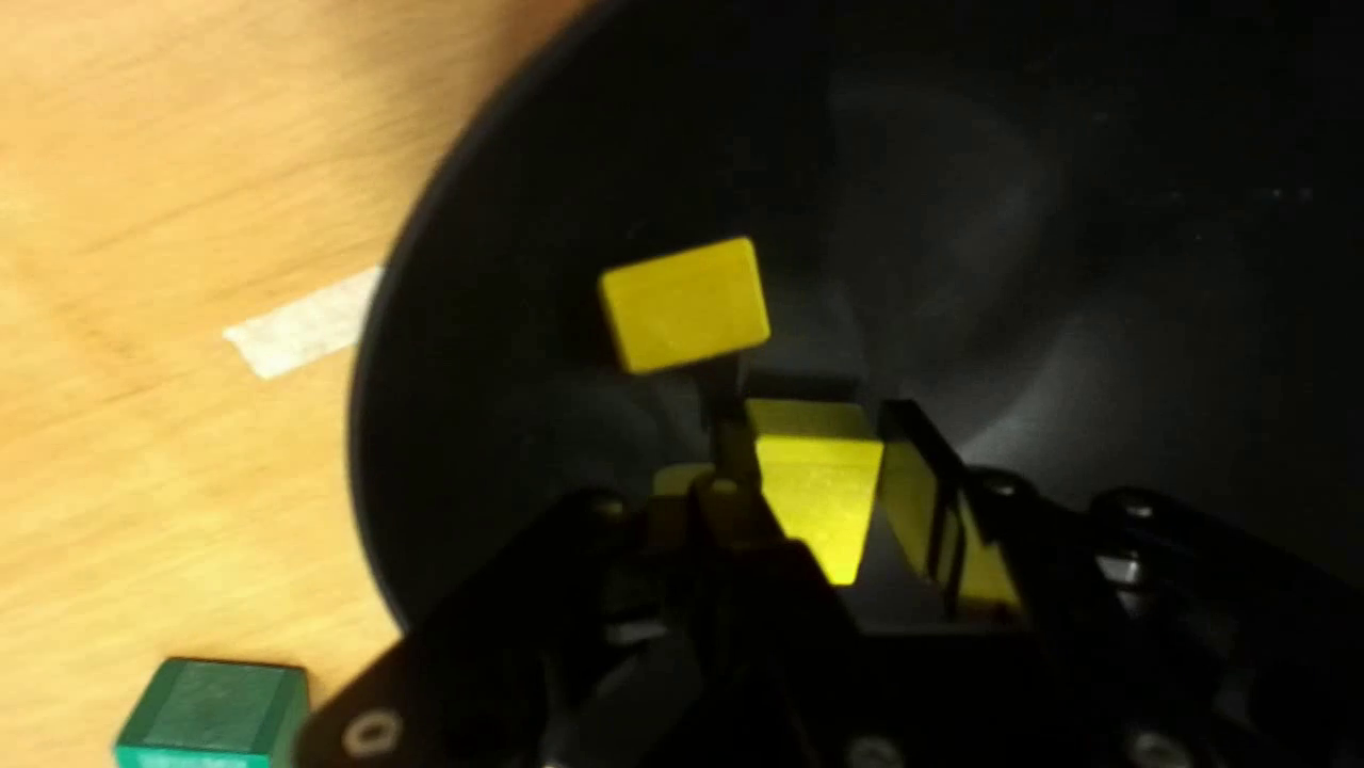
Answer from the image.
Which is closer to where the photo was taken from, the green block at (220, 713) or the yellow block at (684, 302)? yellow block
Width of the yellow block at (684, 302) please. Answer in m. Just the number. 0.027
